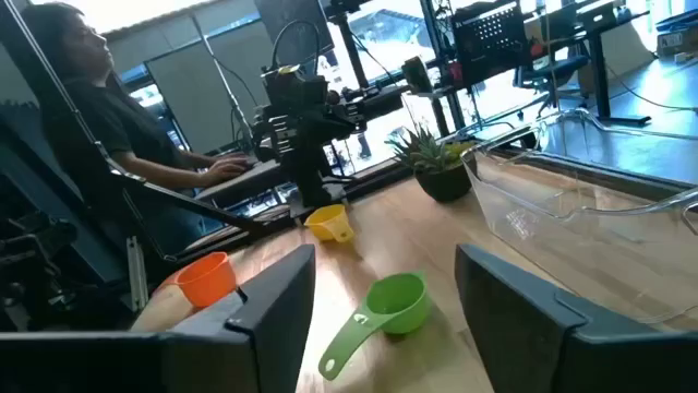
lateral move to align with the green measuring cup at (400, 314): 3.1 cm to the right
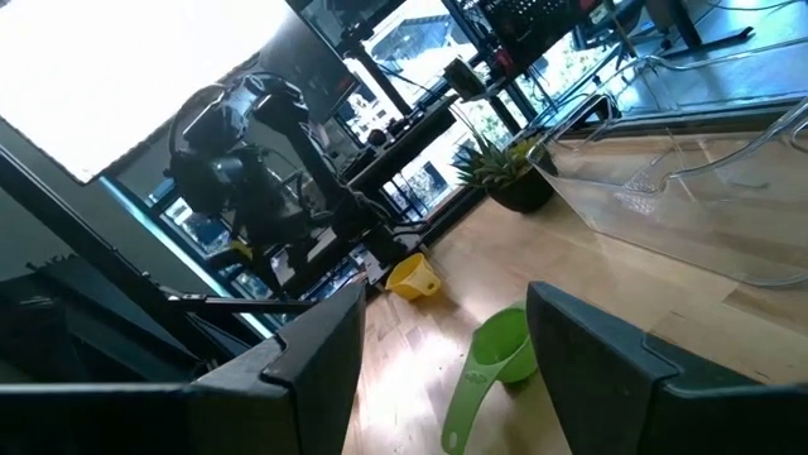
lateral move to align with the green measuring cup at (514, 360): 7.1 cm to the right
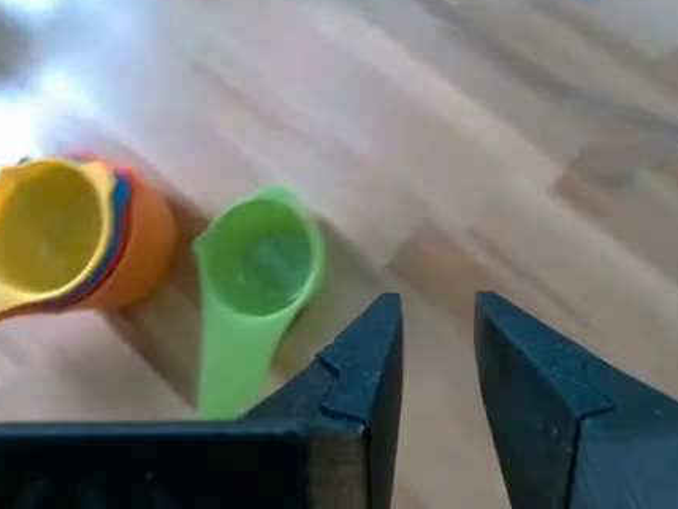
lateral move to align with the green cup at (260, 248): 8.9 cm to the left
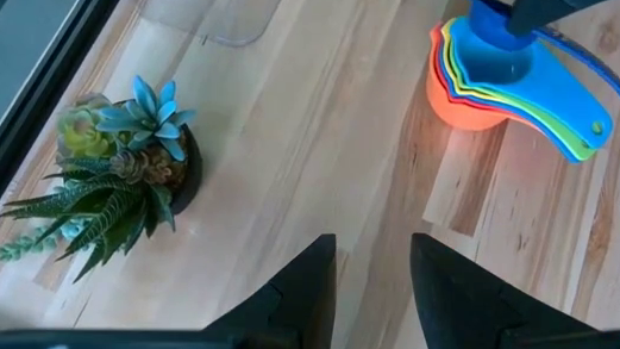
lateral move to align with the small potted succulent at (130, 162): 14.4 cm to the left
